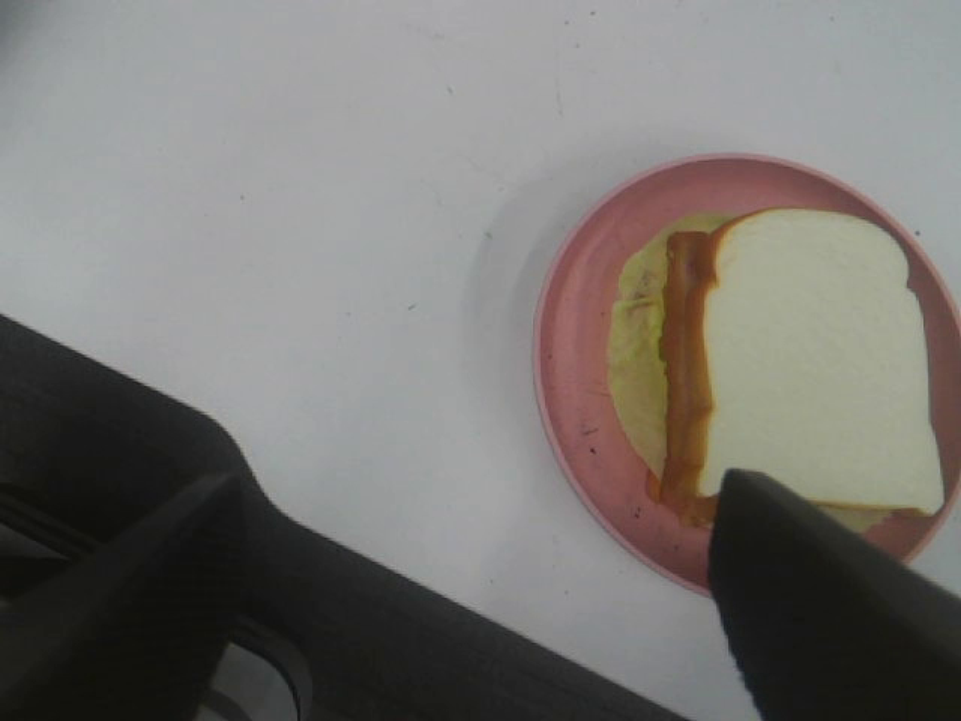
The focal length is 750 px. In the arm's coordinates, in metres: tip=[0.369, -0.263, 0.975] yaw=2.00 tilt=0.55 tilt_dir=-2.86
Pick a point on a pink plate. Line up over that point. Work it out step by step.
Pink plate: pixel (605, 472)
Spot straight below the gripper: (421, 488)
Offset right in the image ≈ 0.086 m
Offset up in the image ≈ 0.007 m
Image right, in the arm's axes = (cos(yaw), sin(yaw)) = (cos(2.00), sin(2.00)) = (-0.416, 0.909)
Image up, in the arm's axes = (-sin(yaw), cos(yaw)) = (-0.909, -0.416)
Move = offset right * image right + offset up * image up = 0.086 * (-0.416, 0.909) + 0.007 * (-0.909, -0.416) = (-0.042, 0.075) m
New position = tip + move = (0.369, -0.263) + (-0.042, 0.075) = (0.327, -0.188) m
Length of the move = sqrt((-0.042)^2 + 0.075^2) = 0.086 m
Lined up before moving (within 0.02 m)? 0.086 >= 0.02, so no
